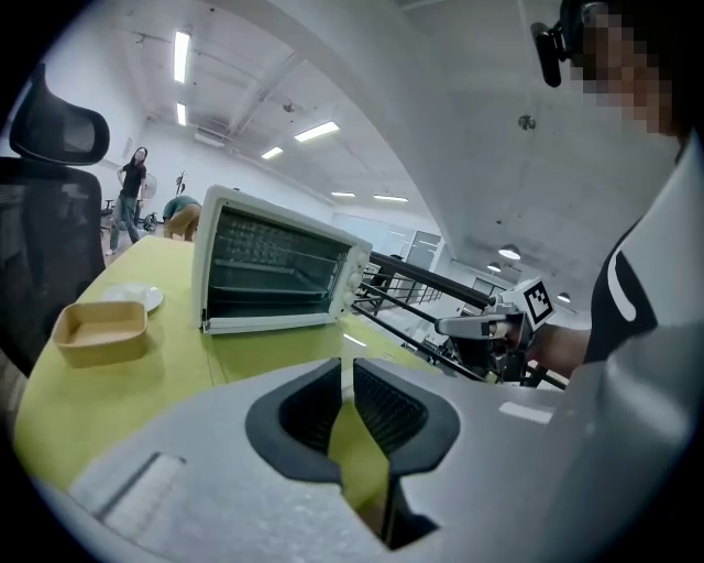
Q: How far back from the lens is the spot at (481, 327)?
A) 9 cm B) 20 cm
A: B) 20 cm
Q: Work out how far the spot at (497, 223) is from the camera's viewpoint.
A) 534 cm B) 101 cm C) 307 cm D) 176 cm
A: C) 307 cm
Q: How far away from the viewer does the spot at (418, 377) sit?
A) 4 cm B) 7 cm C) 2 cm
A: B) 7 cm
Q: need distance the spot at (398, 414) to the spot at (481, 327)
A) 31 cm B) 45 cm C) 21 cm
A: C) 21 cm
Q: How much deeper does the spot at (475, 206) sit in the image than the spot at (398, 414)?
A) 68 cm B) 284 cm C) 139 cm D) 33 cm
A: B) 284 cm
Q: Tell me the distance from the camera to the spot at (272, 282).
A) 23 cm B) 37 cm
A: B) 37 cm
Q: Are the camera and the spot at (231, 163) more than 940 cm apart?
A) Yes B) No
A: B) No
